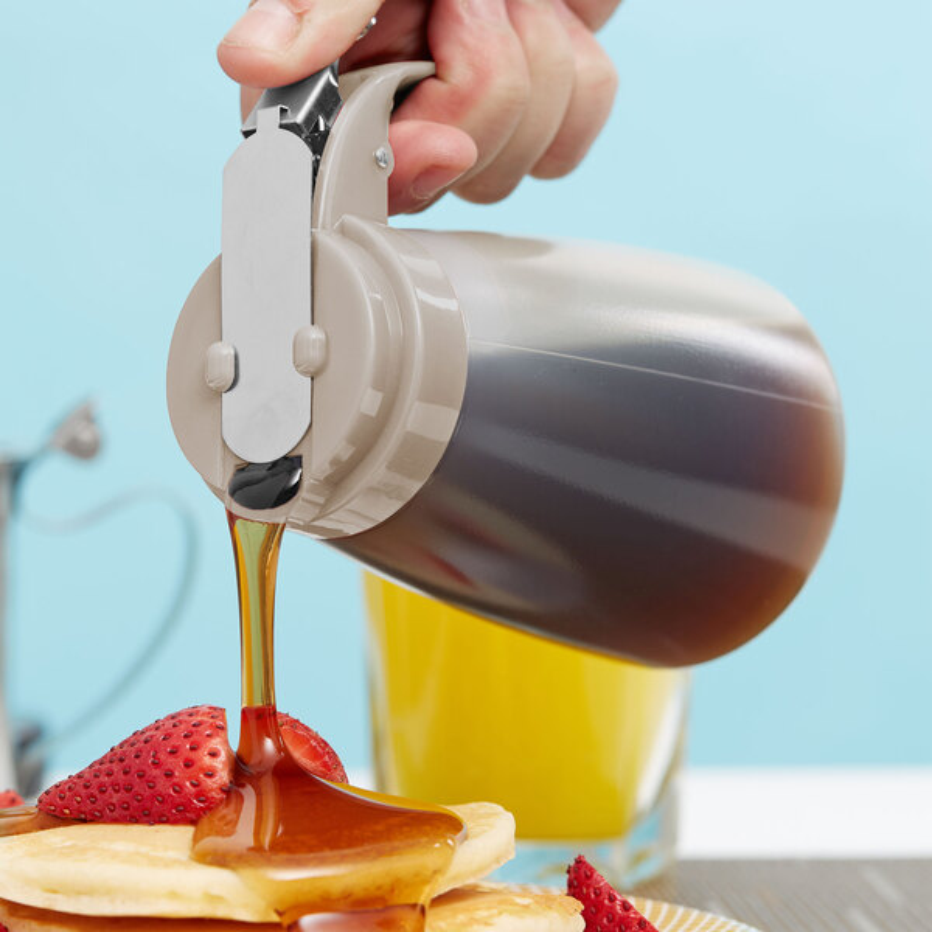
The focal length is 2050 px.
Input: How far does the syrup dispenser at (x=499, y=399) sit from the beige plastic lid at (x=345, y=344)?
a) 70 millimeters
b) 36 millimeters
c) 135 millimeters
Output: b
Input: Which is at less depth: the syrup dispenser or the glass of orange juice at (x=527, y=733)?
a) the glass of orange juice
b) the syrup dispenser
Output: b
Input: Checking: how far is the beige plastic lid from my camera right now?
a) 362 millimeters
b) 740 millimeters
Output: a
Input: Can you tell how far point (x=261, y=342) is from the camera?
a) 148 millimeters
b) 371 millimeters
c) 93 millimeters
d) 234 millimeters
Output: b
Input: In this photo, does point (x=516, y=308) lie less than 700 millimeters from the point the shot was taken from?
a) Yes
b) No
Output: a
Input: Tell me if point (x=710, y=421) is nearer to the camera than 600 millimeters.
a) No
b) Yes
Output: b
